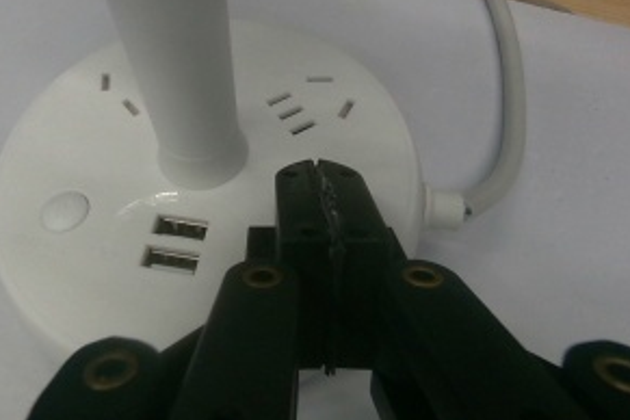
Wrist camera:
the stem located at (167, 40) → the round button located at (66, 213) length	0.06 m.
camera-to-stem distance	0.09 m.
